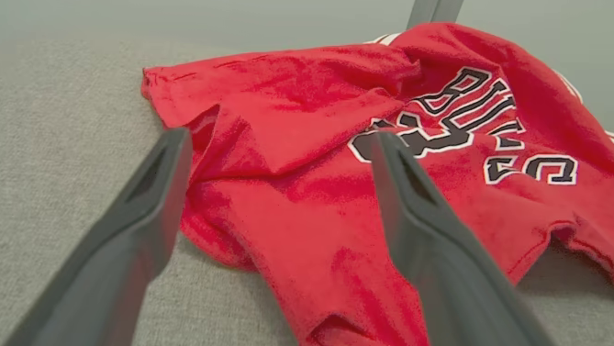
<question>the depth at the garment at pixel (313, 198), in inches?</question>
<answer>I'd estimate 10.6 inches.</answer>
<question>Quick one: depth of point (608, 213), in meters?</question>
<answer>The camera is 0.307 meters from point (608, 213).</answer>
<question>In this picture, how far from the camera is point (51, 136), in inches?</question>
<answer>About 11.4 inches from the camera.</answer>
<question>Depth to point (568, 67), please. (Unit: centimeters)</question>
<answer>Its depth is about 80.1 centimeters.</answer>
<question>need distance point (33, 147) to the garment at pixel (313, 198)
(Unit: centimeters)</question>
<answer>Around 18.8 centimeters, point to point.</answer>
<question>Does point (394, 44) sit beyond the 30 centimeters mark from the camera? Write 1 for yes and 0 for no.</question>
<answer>1</answer>
